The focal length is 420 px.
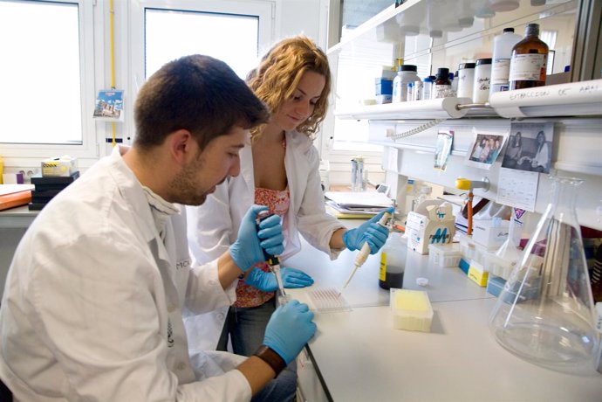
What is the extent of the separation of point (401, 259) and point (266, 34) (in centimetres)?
250

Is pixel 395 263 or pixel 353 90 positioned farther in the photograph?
pixel 353 90

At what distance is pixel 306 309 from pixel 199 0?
2.77 meters

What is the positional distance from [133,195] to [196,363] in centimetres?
53

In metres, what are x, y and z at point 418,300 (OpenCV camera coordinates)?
(0.29, 0.24, 1.03)

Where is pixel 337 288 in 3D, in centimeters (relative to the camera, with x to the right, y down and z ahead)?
(10, 25, 119)

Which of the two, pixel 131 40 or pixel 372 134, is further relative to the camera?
pixel 131 40

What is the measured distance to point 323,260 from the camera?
4.83 feet

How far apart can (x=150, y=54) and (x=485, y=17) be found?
2.52m

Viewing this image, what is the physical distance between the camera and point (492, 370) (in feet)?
2.65

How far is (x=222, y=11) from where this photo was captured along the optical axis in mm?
3082

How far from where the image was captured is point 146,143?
0.82 meters

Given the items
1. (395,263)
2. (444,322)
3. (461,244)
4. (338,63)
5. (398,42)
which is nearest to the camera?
(444,322)

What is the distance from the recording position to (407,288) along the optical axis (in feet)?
3.92

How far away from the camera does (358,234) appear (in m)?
1.36

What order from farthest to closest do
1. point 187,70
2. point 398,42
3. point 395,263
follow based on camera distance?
point 398,42
point 395,263
point 187,70

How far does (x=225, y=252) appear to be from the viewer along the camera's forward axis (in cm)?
124

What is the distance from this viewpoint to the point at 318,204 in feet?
5.31

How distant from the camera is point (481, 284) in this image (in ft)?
4.04

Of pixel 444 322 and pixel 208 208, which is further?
pixel 208 208

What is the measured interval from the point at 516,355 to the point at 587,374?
12 cm

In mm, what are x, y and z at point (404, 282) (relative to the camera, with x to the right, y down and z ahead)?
(308, 243, 1237)

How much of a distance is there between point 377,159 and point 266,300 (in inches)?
84.2
